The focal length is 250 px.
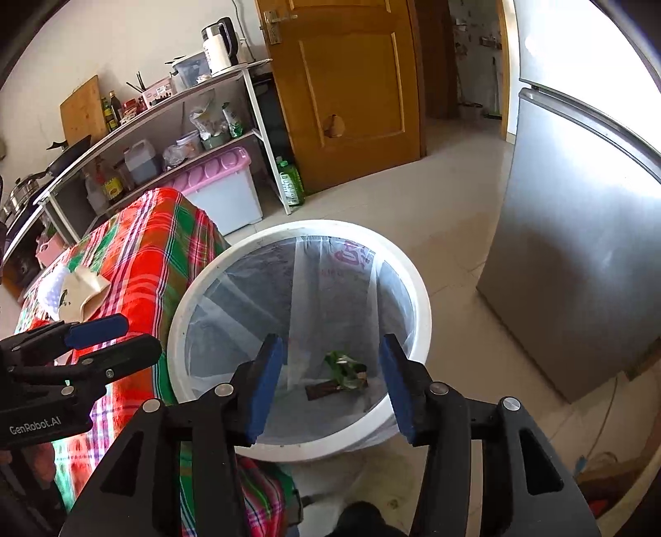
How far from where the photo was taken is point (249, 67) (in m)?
0.657

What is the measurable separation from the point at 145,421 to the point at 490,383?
0.704 m

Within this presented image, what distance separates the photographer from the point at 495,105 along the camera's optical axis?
6.993 ft

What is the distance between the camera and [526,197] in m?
0.383

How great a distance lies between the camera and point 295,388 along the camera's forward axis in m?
0.362

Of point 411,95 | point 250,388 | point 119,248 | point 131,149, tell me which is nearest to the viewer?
point 250,388

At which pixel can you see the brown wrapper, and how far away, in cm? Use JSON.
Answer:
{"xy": [324, 390], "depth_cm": 35.2}

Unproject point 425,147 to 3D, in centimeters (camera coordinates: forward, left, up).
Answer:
(134.6, -60.1, 81.0)

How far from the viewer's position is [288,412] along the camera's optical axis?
322 mm

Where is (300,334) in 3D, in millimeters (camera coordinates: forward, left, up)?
(363, 41, -82)

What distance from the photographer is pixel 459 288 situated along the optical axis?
0.742 metres

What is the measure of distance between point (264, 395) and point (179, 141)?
133.1 cm

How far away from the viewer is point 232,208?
41.75 inches

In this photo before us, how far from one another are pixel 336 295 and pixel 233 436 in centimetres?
26.7

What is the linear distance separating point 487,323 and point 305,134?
1.065 meters

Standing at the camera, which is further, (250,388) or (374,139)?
(374,139)

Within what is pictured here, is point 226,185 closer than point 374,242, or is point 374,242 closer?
point 374,242

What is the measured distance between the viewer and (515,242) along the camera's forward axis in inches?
18.27
